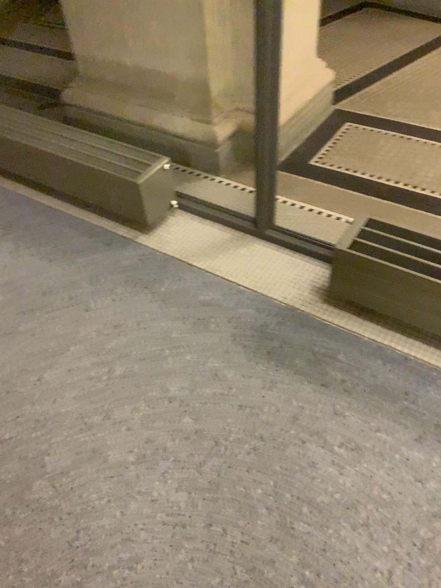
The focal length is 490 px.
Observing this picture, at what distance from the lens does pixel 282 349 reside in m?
1.62

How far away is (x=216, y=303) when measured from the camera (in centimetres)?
178

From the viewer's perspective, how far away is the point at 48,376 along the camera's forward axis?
5.22ft

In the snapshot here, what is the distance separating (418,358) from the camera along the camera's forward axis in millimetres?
1556

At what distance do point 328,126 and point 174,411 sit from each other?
1.89 metres

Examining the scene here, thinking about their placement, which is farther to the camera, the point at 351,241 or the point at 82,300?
the point at 82,300

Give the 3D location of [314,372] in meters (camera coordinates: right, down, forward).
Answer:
(0.30, 0.27, 1.54)

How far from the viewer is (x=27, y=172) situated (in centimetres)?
225

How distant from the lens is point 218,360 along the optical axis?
1600 millimetres

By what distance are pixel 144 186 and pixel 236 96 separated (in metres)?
0.63

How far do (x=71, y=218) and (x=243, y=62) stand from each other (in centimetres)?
102

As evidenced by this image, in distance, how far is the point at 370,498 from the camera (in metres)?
1.26

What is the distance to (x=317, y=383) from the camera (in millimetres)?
1515

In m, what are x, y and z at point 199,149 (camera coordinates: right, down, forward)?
(-0.10, -0.68, 2.38)

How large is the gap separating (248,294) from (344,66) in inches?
83.1

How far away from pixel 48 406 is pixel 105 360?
0.23m

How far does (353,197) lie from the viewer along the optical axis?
2199 mm

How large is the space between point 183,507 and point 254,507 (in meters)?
0.19

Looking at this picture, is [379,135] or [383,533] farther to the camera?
[379,135]

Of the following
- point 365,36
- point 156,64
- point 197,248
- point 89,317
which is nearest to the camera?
point 89,317

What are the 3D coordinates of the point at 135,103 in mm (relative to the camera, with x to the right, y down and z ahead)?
(-420, -923, 2432)

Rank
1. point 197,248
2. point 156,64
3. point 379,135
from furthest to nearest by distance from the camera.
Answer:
1. point 379,135
2. point 156,64
3. point 197,248

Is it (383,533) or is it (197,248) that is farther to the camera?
(197,248)
